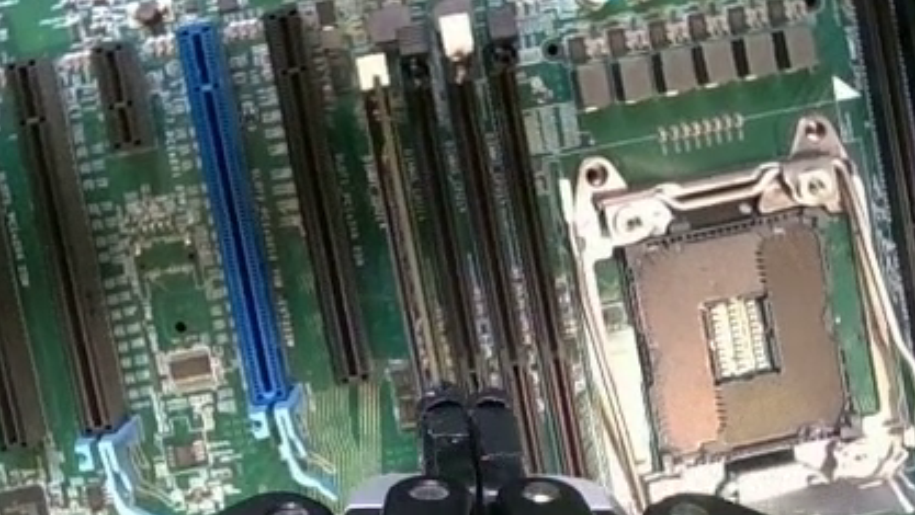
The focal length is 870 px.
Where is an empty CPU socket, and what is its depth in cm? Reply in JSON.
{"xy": [729, 338], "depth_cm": 21.4}
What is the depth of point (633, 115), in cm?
21.2
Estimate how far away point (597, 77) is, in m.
0.21
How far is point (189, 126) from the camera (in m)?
0.21
